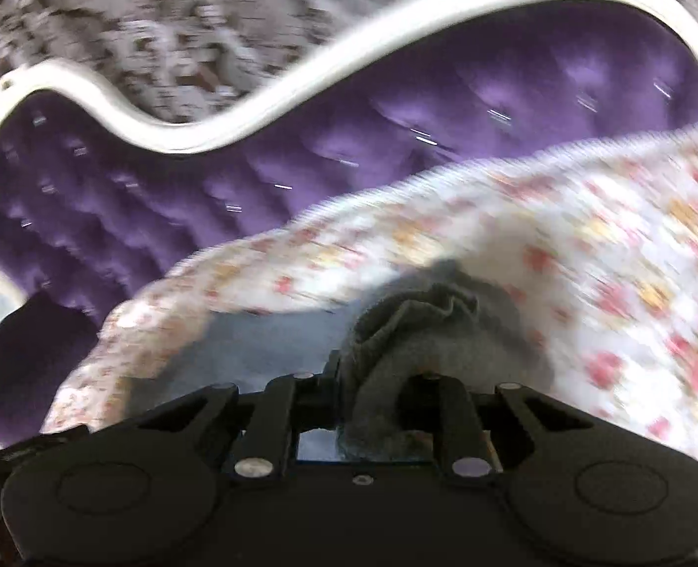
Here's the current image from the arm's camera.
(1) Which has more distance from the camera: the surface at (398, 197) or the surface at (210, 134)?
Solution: surface at (210, 134)
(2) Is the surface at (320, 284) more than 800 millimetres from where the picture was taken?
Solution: No.
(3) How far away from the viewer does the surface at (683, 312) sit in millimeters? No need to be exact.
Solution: 158
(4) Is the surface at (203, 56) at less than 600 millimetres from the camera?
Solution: Yes.
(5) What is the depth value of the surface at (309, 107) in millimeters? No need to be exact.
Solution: 382
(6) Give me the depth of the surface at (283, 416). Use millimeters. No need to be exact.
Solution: 73
